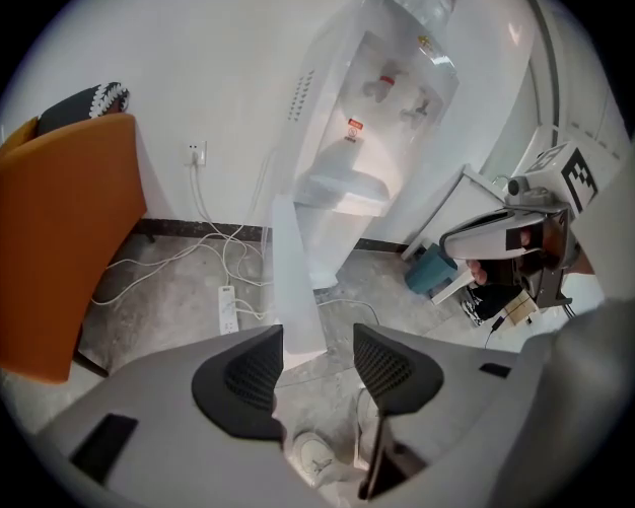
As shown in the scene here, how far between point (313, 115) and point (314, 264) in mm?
503

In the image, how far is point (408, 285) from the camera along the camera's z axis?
903mm

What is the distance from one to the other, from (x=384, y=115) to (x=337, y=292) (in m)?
0.65

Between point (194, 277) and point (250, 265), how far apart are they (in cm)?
22.7

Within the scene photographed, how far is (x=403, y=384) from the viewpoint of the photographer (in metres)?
0.05

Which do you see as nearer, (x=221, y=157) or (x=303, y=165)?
(x=303, y=165)

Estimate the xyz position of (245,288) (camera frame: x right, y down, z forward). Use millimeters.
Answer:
(-269, 130, 540)

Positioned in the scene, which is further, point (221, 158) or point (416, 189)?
point (416, 189)

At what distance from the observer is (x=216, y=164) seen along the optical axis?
425 mm

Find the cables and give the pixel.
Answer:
[224, 261]

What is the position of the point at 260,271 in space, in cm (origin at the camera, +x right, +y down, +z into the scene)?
(-24.0, 7.3, 61.7)

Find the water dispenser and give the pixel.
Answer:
(386, 105)

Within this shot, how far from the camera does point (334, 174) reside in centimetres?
30.8

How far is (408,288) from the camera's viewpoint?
88.7cm

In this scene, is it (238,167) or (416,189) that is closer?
(238,167)

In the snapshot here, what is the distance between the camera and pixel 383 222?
86.6 cm

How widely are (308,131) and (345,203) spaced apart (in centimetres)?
15.6

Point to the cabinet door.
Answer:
(296, 280)

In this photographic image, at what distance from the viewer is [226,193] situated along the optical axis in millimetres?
510

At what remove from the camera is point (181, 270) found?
0.48 m
